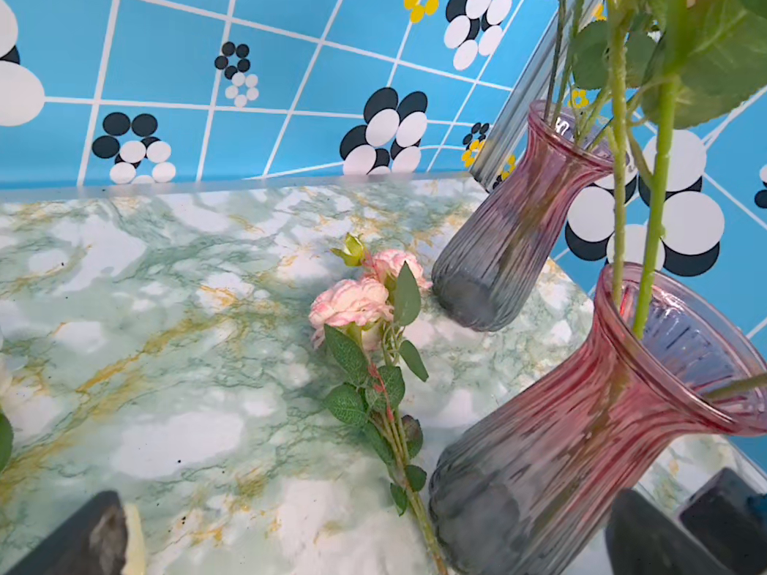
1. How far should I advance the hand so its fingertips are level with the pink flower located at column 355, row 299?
29.0 centimetres
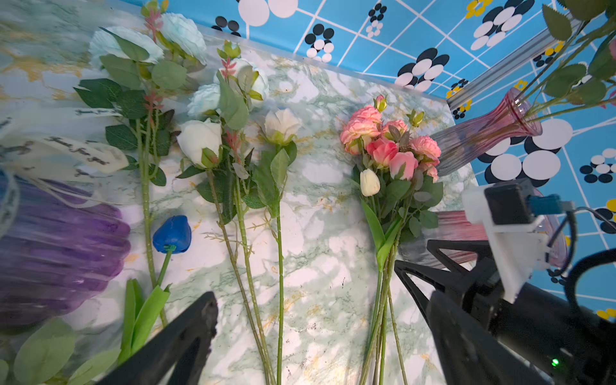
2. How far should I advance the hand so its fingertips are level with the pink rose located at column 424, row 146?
35.3 centimetres
